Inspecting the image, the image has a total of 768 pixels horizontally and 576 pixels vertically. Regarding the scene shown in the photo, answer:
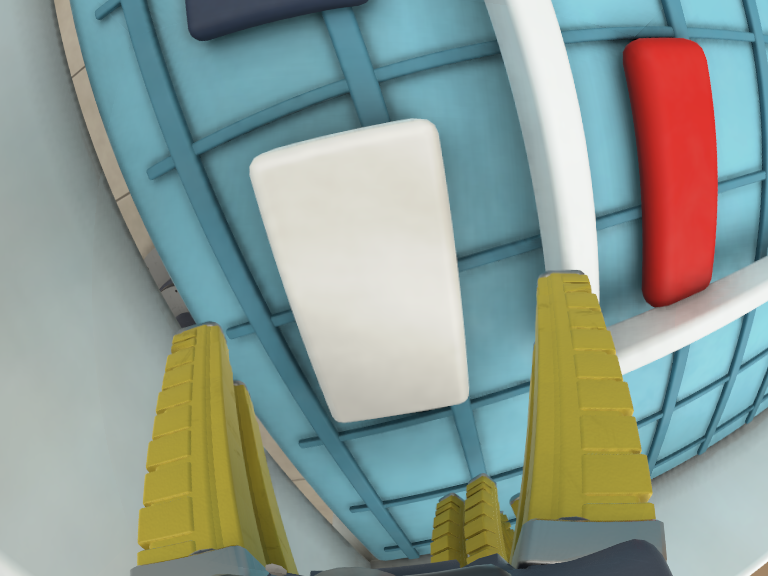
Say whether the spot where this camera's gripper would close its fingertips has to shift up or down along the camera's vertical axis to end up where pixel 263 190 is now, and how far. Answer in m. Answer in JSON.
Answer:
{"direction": "up", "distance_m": 0.067}

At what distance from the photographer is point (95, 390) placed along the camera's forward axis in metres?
0.156

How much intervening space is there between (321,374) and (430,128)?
143mm

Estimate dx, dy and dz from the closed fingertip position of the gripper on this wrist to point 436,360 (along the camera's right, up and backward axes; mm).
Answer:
(30, -18, -59)

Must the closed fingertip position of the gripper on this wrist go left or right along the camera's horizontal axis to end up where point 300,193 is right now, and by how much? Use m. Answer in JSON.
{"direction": "left", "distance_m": 0.037}

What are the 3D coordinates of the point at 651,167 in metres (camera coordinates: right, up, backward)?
(0.164, 0.074, -0.178)

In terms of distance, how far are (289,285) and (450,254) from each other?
8.1 cm

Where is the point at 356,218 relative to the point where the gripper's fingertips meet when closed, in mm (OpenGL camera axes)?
(-12, 54, -22)

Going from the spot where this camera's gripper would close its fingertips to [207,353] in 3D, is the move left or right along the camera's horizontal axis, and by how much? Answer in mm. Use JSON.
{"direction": "left", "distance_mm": 59}

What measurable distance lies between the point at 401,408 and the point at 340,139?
0.157m

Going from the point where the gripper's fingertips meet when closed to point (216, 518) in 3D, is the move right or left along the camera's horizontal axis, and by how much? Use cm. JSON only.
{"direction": "left", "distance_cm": 3.2}

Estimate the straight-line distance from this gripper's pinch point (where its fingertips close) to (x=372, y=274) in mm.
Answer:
45

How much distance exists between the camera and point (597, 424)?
0.064 metres

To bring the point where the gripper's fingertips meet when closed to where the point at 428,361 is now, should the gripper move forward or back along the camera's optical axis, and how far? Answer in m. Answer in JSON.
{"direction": "forward", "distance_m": 0.059}

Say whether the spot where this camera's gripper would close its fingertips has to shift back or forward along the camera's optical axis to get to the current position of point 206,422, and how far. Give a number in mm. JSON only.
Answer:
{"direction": "back", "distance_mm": 61}

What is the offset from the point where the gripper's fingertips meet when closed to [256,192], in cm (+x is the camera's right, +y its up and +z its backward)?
(-5.9, 6.7, -1.7)

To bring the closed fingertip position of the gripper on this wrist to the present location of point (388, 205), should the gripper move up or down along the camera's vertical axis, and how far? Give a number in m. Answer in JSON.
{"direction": "up", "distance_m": 0.059}

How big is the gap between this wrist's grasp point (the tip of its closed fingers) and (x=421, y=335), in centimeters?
5.5

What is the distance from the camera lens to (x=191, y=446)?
76 millimetres

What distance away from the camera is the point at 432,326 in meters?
0.194
